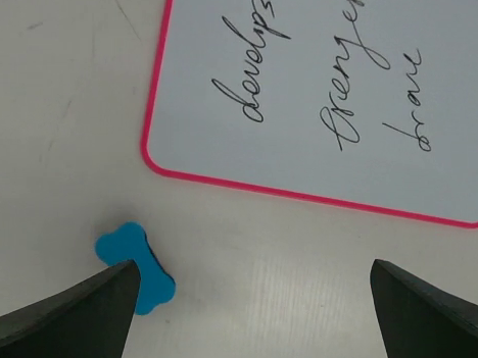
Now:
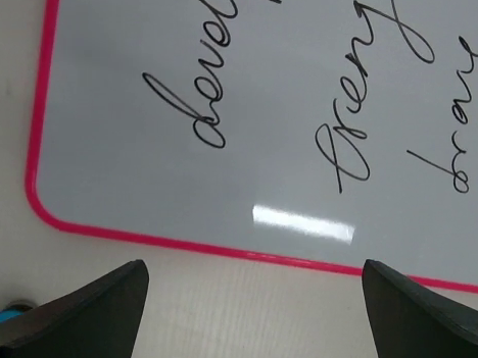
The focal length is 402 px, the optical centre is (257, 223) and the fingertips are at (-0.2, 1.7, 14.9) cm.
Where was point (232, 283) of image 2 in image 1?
[274, 214]
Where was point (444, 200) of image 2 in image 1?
[414, 155]
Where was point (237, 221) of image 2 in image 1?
[274, 170]
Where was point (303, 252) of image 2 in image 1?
[323, 192]
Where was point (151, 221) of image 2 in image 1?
[219, 169]
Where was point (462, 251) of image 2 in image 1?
[435, 193]
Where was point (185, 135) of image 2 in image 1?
[237, 114]
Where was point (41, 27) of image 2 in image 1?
[154, 56]
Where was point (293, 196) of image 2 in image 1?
[310, 153]
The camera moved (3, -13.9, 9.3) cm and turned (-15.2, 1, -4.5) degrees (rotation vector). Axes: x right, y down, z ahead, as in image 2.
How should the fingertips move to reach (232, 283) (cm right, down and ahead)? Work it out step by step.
Same point in image 1: (274, 214)
Lens distortion: small
Without the rotation = (274, 214) rotated by (15.2, -1, 4.5) degrees = (273, 105)
Parallax in y = 105 - 283 = -178 px
Pixels from centre = 105 - 223 = -118 px
Depth = (focal length * move down - pixels from centre * move ahead) / parallax = (402 * (-13.9) - (-118) * 9.3) / (-178) = (-5587.8 - (-1097.4)) / (-178) = -4490.4 / (-178) = 25.2 cm
Right of the camera = (x - centre x) * depth / focal length = (232 - 257) * 25.2 / 402 = -1.6 cm
Down from the camera = (y - centre y) * depth / focal length = (283 - 223) * 25.2 / 402 = 3.8 cm
Offset = (right, down, depth) - fingertips = (-1.6, 3.8, 25.2) - (-0.2, 1.7, 14.9) = (-1.4, 2.1, 10.3) cm
Between the fingers? no
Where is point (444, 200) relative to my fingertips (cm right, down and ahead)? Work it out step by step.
Same point in image 1: (414, 155)
Lens distortion: small
Without the rotation = (414, 155) rotated by (15.2, -1, 4.5) degrees = (428, 52)
Parallax in y = 52 - 200 = -148 px
Pixels from centre = 52 - 223 = -171 px
Depth = (focal length * move down - pixels from centre * move ahead) / parallax = (402 * (-13.9) - (-171) * 9.3) / (-148) = (-5587.8 - (-1590.3)) / (-148) = -3997.5 / (-148) = 27.0 cm
Right of the camera ≈ 12.7 cm
Down from the camera ≈ -1.6 cm
Offset = (right, down, depth) - fingertips = (12.7, -1.6, 27.0) - (-0.2, 1.7, 14.9) = (12.9, -3.3, 12.1) cm
Between the fingers? no
